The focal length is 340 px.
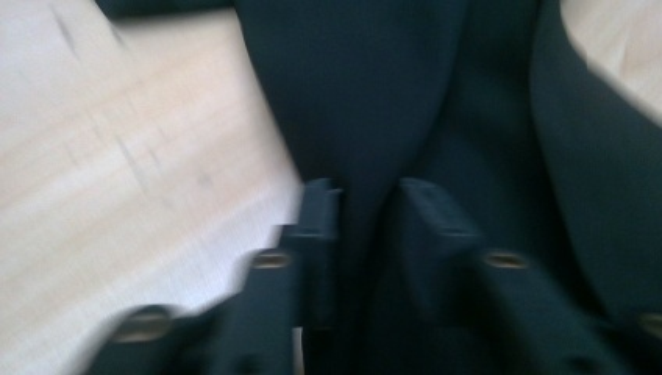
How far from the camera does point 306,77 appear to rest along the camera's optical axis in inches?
6.04

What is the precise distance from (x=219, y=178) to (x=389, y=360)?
0.092 meters

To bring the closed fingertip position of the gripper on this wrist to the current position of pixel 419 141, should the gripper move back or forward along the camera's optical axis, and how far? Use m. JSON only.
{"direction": "forward", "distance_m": 0.029}

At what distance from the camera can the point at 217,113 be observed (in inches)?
6.00

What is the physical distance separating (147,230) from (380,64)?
0.124 metres

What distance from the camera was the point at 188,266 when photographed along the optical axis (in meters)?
0.122

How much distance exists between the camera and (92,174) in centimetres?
13.7

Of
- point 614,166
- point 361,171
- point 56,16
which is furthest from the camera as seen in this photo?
point 56,16

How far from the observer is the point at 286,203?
0.426 feet

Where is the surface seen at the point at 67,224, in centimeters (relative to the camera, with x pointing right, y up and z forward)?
(-10.0, -1.4, 12.8)

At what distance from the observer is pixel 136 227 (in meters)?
0.128

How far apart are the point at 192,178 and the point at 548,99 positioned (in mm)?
169

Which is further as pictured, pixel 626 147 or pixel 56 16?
pixel 56 16

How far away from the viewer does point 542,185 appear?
0.135 metres

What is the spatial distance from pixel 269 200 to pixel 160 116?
66mm

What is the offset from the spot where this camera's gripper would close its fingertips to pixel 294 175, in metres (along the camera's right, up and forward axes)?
(-0.024, 0.011, 0.017)

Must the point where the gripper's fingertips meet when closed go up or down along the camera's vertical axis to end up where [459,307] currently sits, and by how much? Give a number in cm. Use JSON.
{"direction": "down", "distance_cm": 1.9}

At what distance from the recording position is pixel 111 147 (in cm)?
14.3

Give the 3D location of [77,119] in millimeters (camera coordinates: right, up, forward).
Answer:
(-112, 30, 149)

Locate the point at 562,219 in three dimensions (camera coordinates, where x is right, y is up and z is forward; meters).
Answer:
(0.087, -0.012, 0.124)

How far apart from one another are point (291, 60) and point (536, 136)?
11.8 centimetres

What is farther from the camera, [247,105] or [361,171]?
[247,105]

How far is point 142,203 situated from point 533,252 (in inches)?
5.71

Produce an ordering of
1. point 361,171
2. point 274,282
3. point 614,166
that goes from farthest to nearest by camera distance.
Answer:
1. point 614,166
2. point 361,171
3. point 274,282

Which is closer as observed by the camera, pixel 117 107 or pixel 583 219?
pixel 583 219

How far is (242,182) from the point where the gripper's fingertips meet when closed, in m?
0.053

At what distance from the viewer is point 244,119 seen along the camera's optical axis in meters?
0.151
